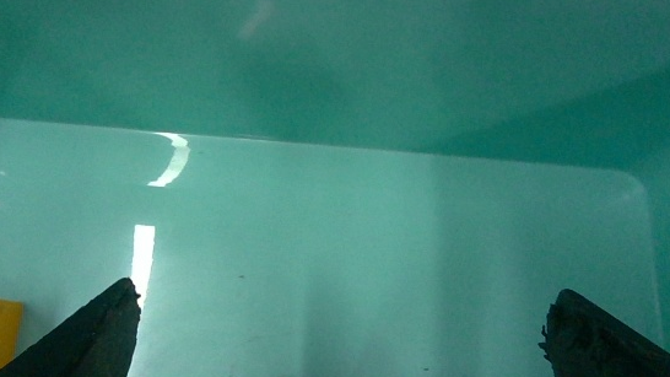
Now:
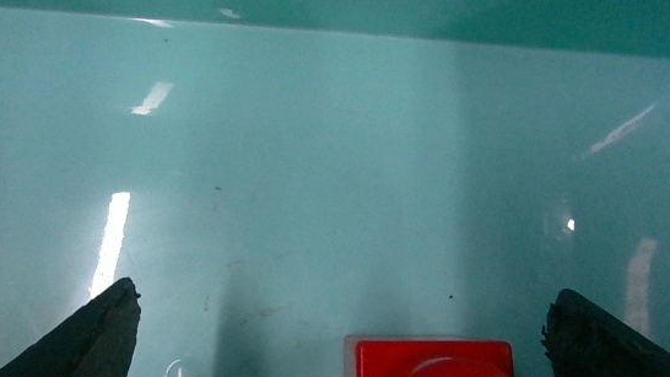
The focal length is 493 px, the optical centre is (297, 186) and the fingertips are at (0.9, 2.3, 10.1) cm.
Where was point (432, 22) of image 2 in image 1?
[424, 139]
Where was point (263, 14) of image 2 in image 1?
[279, 133]
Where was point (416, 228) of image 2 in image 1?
[400, 310]
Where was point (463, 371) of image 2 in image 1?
out of view
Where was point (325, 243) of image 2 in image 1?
[327, 323]
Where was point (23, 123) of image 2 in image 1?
[88, 216]
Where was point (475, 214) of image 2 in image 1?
[449, 298]
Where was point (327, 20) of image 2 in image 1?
[331, 136]
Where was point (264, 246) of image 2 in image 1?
[277, 324]
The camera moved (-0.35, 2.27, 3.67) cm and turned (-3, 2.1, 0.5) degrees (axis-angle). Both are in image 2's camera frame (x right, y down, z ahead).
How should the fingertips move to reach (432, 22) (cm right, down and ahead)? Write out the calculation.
Match in image 1: (424, 139)
Lens distortion: small
Without the rotation = (424, 139) rotated by (3, -2.1, -0.5) degrees = (405, 112)
Shift in y = 112 - 22 = 90 px
Pixels from centre = 112 - 186 = -74 px
Depth = (focal length * move down - pixels from centre * move ahead) / shift = (493 * 2.27 - (-74) * 3.67) / 90 = (1119.11 - (-271.58)) / 90 = 1390.69 / 90 = 15.5 cm
Right of the camera = (x - centre x) * depth / focal length = (432 - 297) * 15.5 / 493 = 4.2 cm
Down from the camera = (y - centre y) * depth / focal length = (22 - 186) * 15.5 / 493 = -5.2 cm
From the fingertips = (right, down, depth) - fingertips = (4.2, -5.2, 15.5) - (0.9, 2.3, 10.1) = (3.3, -7.5, 5.4) cm
Between the fingers? no
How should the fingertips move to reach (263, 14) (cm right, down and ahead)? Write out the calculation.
Match in image 1: (279, 133)
Lens distortion: small
Without the rotation = (279, 133) rotated by (3, -2.1, -0.5) degrees = (260, 107)
Shift in y = 107 - 14 = 93 px
Pixels from centre = 107 - 186 = -79 px
Depth = (focal length * move down - pixels from centre * move ahead) / shift = (493 * 2.27 - (-79) * 3.67) / 93 = (1119.11 - (-289.93)) / 93 = 1409.04 / 93 = 15.2 cm
Right of the camera = (x - centre x) * depth / focal length = (263 - 297) * 15.2 / 493 = -1.0 cm
Down from the camera = (y - centre y) * depth / focal length = (14 - 186) * 15.2 / 493 = -5.3 cm
From the fingertips = (right, down, depth) - fingertips = (-1.0, -5.3, 15.2) - (0.9, 2.3, 10.1) = (-1.9, -7.6, 5.1) cm
Between the fingers? no
